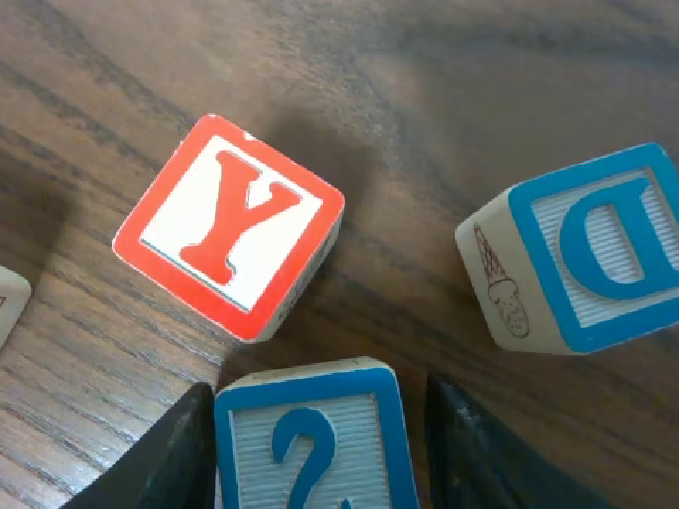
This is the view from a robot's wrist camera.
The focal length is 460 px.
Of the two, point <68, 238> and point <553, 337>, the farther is point <68, 238>.
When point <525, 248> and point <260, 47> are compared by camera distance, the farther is point <260, 47>.
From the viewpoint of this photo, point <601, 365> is 11 centimeters away.
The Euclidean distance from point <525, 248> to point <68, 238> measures 10 centimeters.
